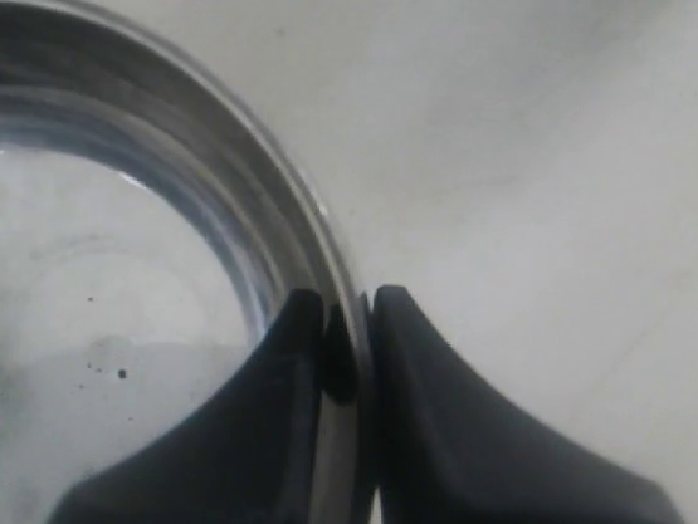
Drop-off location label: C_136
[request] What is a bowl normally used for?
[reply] holding food or liquids
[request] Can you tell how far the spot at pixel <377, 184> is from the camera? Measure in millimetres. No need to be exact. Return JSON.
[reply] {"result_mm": 173}
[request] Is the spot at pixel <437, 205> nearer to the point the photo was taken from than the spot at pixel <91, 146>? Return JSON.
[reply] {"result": false}
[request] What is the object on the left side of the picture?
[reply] It is a shiny, round metal bowl or dish.
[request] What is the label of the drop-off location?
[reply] The drop-off location label is C_136.
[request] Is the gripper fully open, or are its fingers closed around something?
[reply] closed around something
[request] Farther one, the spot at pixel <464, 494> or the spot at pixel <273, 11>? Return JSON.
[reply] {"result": "spot at pixel <273, 11>"}
